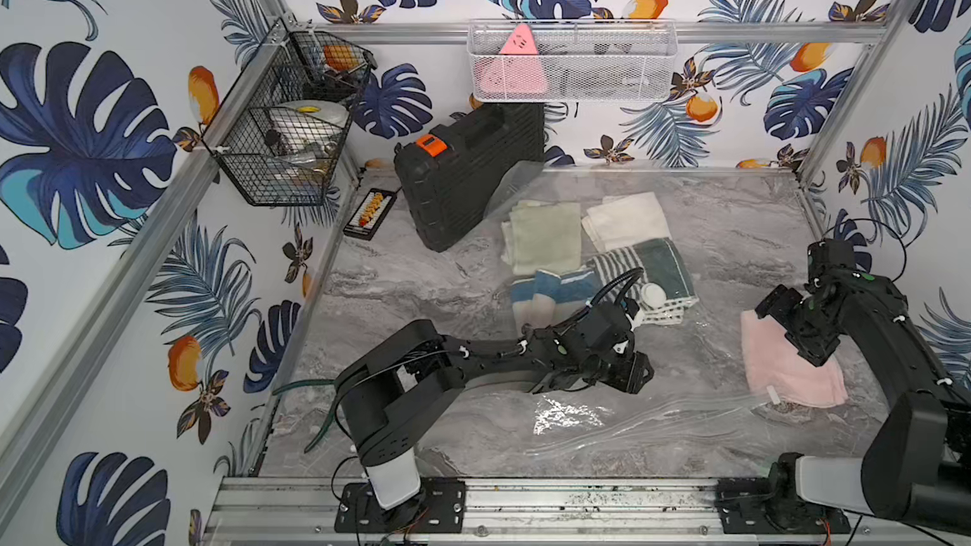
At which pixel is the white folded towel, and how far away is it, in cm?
(621, 221), 111.9 cm
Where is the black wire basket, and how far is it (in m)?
(278, 137), 0.857 m
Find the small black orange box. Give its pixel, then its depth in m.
(365, 221), 1.112 m
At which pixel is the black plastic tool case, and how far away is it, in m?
(451, 175), 0.923 m
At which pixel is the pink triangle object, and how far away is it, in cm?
(518, 68), 90.6 cm
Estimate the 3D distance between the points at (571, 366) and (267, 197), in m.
0.588
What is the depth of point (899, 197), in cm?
92.6
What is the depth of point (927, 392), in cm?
44.8
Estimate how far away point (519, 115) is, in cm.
99.6
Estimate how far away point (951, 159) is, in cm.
80.0
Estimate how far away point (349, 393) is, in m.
0.478
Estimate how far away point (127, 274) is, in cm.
57.5
